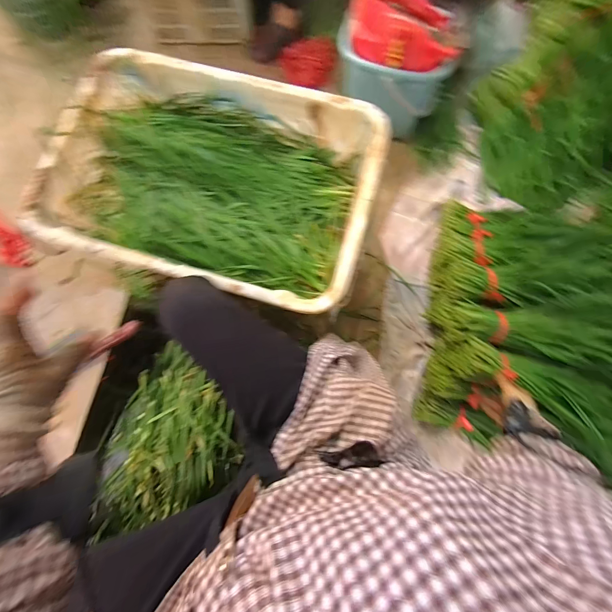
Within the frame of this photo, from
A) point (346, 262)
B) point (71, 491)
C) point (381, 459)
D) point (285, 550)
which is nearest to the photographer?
point (285, 550)

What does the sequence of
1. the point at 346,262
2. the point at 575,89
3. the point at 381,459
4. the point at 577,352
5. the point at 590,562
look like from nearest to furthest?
the point at 590,562 → the point at 381,459 → the point at 346,262 → the point at 577,352 → the point at 575,89

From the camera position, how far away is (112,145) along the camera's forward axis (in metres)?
0.66

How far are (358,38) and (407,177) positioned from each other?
1.337 ft

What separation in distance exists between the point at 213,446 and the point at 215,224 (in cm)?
49.2

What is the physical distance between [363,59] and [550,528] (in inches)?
38.76

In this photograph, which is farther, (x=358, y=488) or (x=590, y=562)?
(x=358, y=488)

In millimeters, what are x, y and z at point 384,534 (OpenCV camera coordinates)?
(55, 161, 194)

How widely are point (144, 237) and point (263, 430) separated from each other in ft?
1.69

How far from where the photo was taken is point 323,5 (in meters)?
1.00

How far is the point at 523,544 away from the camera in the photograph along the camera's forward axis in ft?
0.60

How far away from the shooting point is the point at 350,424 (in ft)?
1.19

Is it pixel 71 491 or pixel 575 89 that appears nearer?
pixel 71 491

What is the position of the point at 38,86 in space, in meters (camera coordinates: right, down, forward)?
(-1.136, -0.933, 1.168)

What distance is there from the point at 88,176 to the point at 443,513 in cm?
87.5

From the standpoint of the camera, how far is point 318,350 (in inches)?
18.78

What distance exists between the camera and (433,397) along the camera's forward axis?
75.2 centimetres

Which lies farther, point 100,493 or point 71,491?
point 100,493

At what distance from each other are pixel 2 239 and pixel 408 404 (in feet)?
3.58

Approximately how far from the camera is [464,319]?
0.63 meters

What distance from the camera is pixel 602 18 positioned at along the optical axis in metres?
0.69

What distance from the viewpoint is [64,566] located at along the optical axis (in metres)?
0.24

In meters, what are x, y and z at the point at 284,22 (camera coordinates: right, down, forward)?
(-0.075, -1.006, 0.977)
